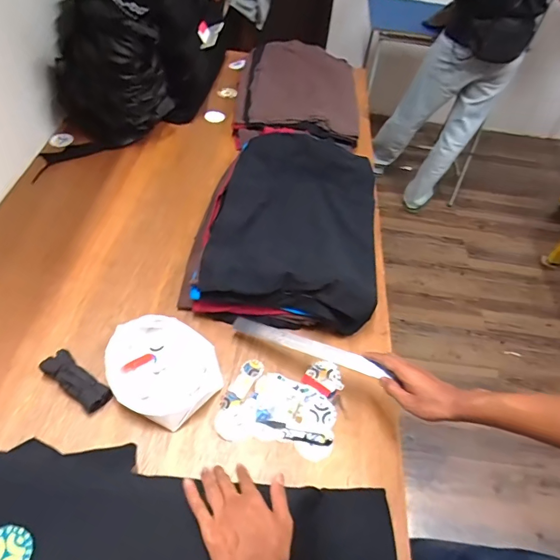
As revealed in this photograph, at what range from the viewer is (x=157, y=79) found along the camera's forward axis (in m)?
1.039

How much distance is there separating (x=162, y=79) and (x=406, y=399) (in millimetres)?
942

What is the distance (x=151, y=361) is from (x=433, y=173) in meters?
1.868

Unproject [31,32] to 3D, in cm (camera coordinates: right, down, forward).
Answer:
(-75.6, -75.1, 124.0)

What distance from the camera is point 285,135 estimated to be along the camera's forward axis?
1059 mm

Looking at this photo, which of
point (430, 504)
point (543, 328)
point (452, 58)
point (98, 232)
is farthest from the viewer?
point (543, 328)

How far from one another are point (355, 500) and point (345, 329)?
290 millimetres

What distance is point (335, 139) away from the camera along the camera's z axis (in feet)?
3.640

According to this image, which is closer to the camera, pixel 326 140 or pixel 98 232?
pixel 98 232

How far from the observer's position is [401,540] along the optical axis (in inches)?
24.28

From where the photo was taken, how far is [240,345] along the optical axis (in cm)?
77.9

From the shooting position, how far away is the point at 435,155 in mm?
2032

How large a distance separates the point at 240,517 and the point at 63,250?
26.47 inches

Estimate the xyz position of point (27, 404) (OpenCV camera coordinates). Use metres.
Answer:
(-0.421, 0.208, 0.679)

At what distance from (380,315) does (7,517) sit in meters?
0.668

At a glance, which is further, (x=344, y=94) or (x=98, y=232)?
(x=344, y=94)

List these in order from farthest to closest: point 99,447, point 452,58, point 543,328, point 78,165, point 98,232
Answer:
point 543,328 > point 452,58 > point 78,165 > point 98,232 > point 99,447

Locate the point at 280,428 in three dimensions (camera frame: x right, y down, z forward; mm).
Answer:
(1, 252, 691)

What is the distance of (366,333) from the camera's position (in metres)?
0.807

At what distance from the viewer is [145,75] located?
102.7 centimetres

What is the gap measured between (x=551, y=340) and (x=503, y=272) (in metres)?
0.387

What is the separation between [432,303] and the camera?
188.3 centimetres

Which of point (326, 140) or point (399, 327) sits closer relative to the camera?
point (326, 140)
